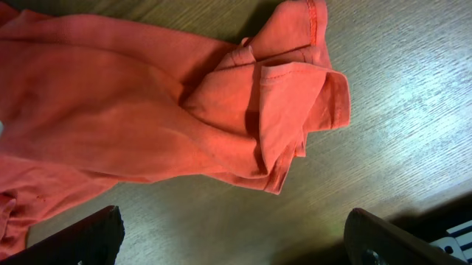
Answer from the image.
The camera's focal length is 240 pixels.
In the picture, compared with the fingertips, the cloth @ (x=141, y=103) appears higher.
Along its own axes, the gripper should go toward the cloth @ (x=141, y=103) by 8.4 cm to the left and 0.5 cm up.
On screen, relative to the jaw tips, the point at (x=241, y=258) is lower.
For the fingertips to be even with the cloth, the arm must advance 13.4 cm.
